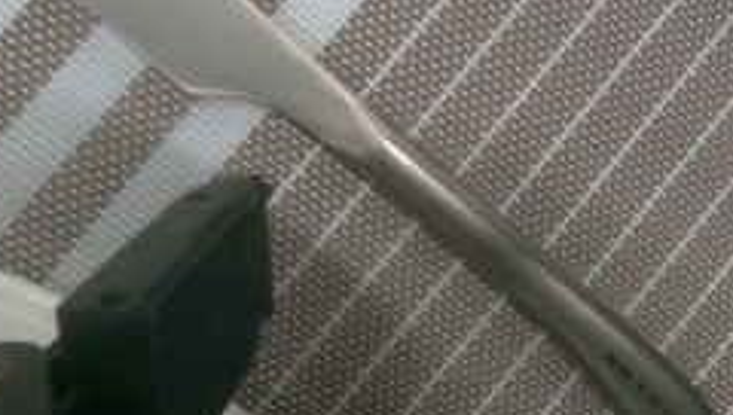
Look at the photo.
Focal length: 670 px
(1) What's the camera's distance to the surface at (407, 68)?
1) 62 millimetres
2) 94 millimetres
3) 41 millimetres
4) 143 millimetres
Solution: 4)
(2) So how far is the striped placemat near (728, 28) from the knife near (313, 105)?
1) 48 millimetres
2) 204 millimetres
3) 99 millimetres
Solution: 3)
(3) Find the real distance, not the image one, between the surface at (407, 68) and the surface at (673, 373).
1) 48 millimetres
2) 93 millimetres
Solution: 2)
